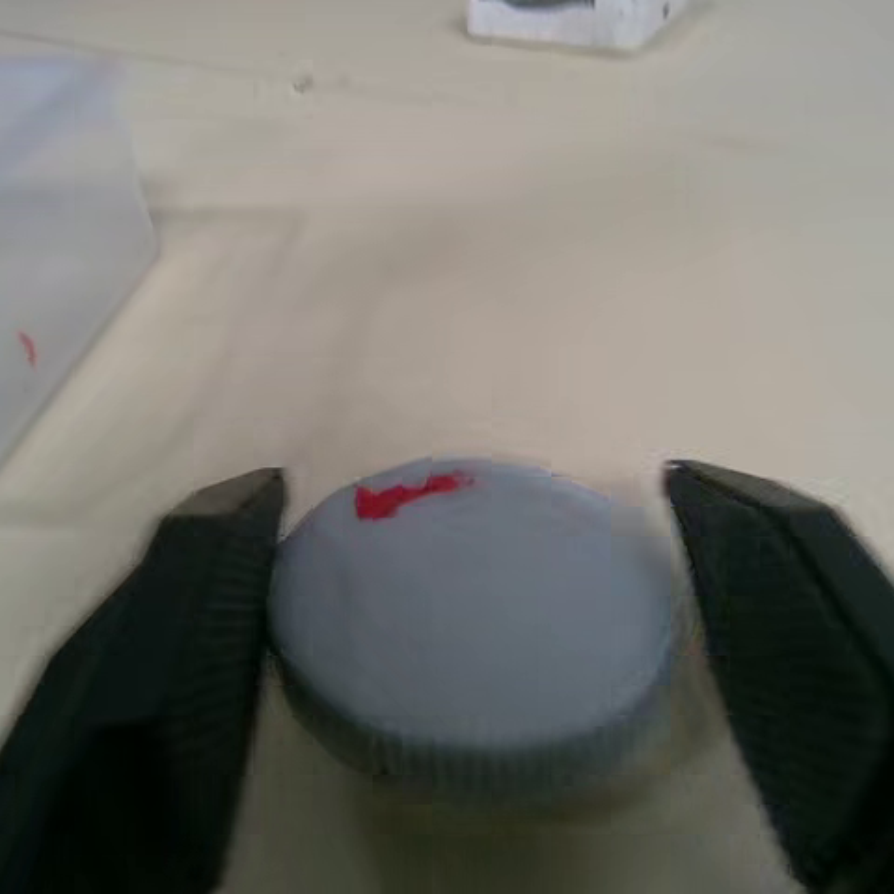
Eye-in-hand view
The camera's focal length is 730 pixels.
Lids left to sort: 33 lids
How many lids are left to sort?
33 lids

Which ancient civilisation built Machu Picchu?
Machu Picchu was built by the Inca.

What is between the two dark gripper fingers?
A round grey lid

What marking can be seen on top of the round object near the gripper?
There is an irregular red smear near its far edge.

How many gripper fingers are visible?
Two gripper fingers are visible.

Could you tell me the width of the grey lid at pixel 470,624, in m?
~0.047m.

